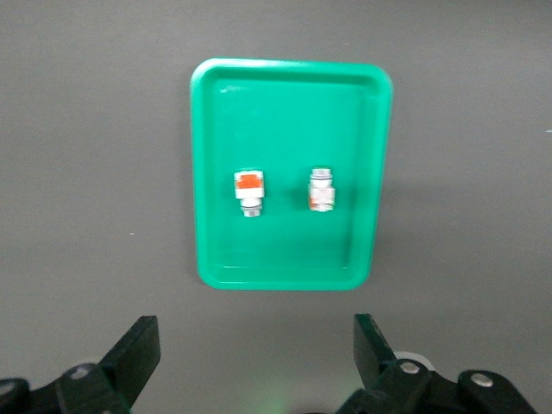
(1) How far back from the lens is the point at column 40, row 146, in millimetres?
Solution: 468
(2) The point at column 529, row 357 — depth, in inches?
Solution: 24.5
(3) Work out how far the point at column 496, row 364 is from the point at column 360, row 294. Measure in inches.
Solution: 12.5
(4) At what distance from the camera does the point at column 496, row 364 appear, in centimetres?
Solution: 62.5
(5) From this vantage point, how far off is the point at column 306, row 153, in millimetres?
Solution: 489
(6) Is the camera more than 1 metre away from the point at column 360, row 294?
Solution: no
